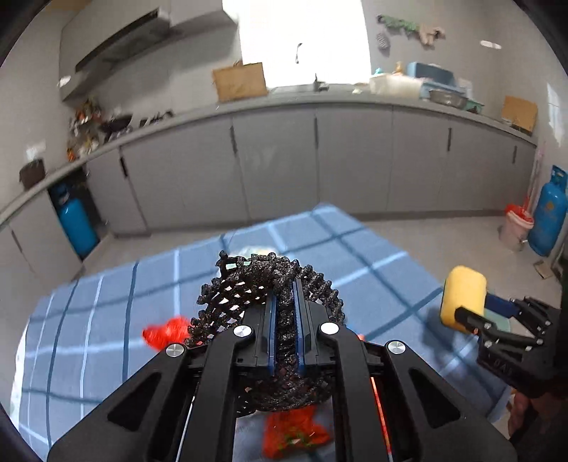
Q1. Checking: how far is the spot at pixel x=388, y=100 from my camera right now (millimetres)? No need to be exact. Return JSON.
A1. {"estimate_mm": 860}

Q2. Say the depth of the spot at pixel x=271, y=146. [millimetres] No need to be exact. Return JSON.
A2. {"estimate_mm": 1075}

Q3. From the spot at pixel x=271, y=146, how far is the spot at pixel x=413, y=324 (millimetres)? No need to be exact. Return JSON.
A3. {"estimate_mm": 1037}

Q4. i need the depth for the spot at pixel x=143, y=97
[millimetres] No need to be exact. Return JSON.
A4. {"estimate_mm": 1337}

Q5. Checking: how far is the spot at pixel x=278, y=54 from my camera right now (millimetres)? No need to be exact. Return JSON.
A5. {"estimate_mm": 1206}

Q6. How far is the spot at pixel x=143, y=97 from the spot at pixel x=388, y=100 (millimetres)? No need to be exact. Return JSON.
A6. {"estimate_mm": 1857}

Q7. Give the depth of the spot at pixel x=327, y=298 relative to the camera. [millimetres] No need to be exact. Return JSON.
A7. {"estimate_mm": 129}

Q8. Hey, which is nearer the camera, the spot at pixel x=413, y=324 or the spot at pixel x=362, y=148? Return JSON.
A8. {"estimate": "spot at pixel x=413, y=324"}

